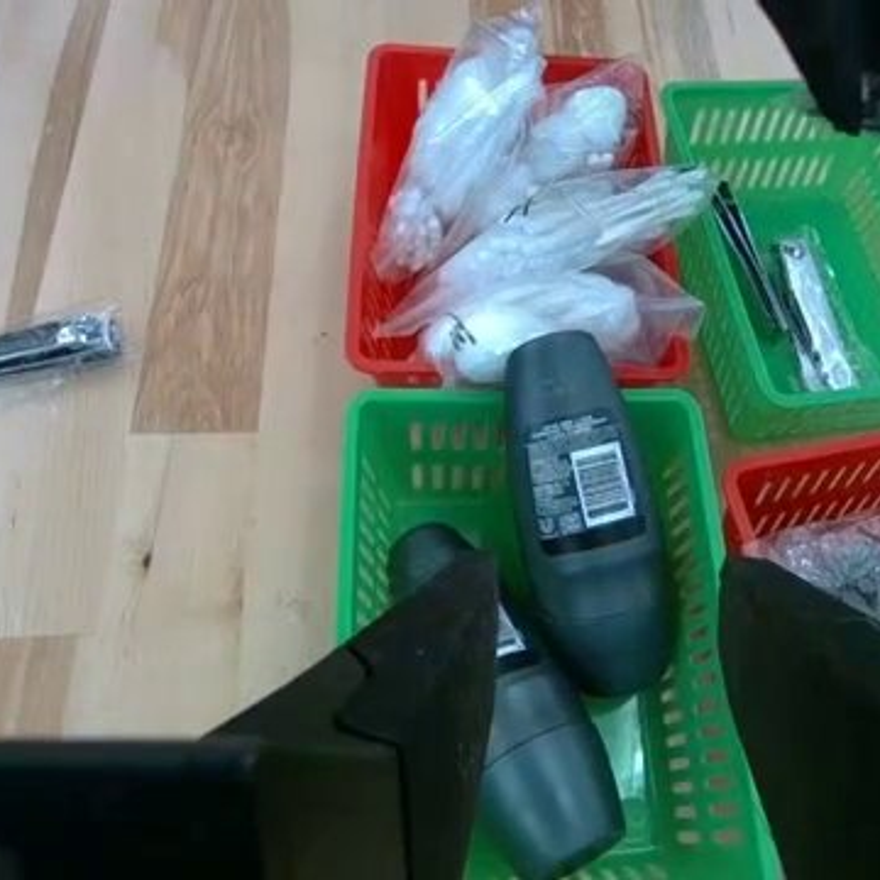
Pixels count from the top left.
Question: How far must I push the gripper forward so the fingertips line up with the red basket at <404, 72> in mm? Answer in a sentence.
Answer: Counting only the direction the gripper points, the red basket at <404, 72> is ahead of the jaw tips by 258 mm.

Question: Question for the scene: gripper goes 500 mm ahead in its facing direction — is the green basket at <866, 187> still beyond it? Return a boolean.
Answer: False

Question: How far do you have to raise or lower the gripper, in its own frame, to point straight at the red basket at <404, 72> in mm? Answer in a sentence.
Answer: In the tool frame, the up-or-down offset from the tool line to the red basket at <404, 72> is 86 mm up.

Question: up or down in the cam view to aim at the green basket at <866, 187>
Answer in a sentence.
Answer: In the wrist camera image, pointing straight at the green basket at <866, 187> requires the gripper to move up.

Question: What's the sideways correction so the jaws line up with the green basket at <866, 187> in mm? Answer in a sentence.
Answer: Measured left/right from the fingertips, the green basket at <866, 187> sits 143 mm to the right.

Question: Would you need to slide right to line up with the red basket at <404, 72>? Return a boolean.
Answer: False

